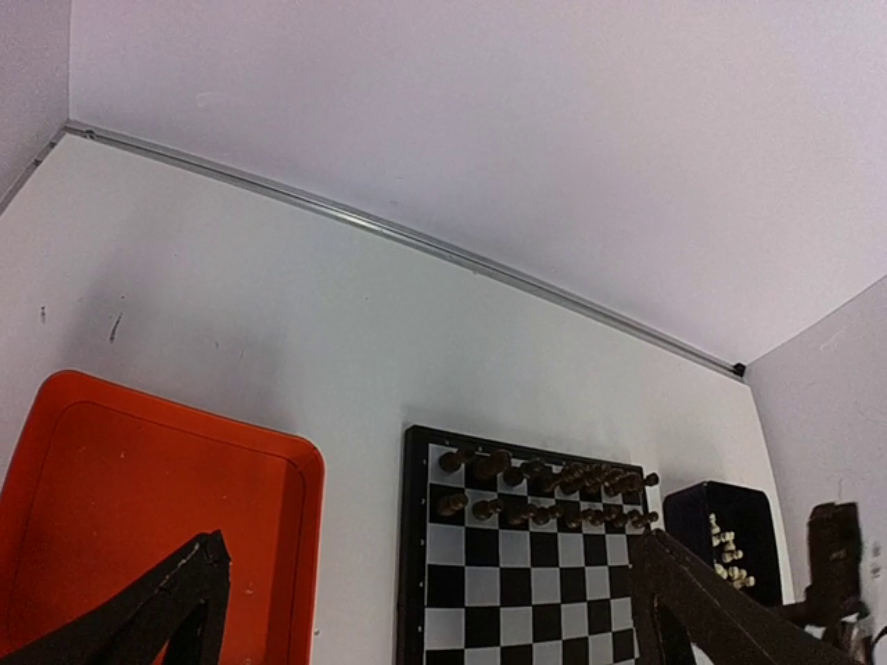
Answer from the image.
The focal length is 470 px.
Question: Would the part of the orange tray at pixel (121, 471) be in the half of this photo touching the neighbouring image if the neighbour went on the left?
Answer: yes

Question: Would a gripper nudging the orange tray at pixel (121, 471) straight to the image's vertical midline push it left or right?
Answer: right

